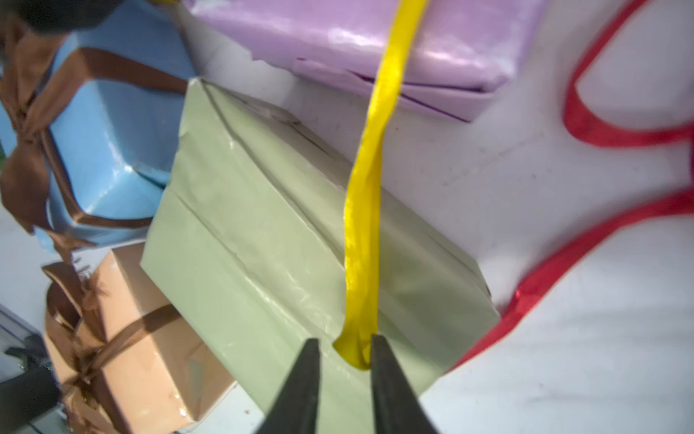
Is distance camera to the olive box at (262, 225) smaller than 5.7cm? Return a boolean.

False

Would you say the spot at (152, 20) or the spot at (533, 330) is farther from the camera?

The spot at (152, 20)

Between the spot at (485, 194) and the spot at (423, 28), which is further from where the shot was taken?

The spot at (485, 194)

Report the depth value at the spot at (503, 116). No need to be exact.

14cm

